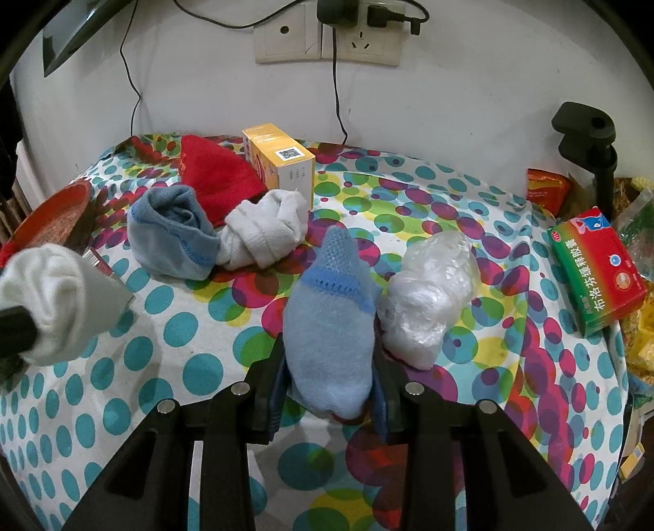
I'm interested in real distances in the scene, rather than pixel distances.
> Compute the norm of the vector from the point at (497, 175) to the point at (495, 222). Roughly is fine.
10 cm.
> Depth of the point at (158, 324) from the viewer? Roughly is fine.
13 cm.
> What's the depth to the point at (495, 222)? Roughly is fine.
20 cm.
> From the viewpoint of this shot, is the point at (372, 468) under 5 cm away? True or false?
False.
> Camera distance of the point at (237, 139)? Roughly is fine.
31 cm.
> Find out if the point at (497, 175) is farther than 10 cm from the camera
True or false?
True.
